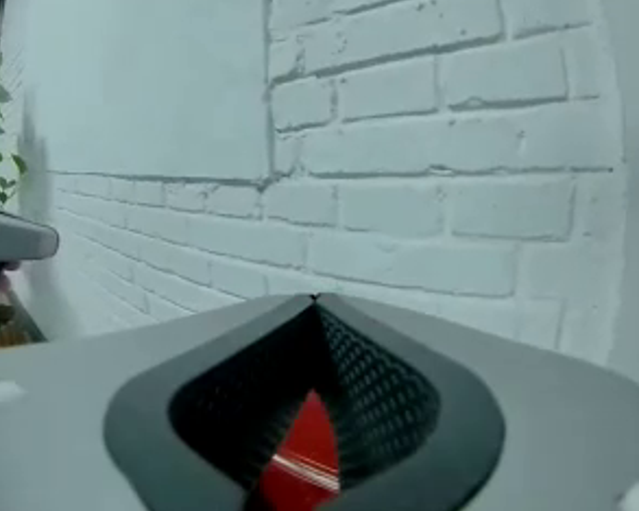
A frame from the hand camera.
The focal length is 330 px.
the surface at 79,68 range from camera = 70.4 cm.
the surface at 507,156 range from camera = 27.5 cm.
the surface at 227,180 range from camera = 47.3 cm.
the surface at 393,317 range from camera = 10.9 cm.
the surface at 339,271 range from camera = 41.3 cm.
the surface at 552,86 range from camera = 23.2 cm.
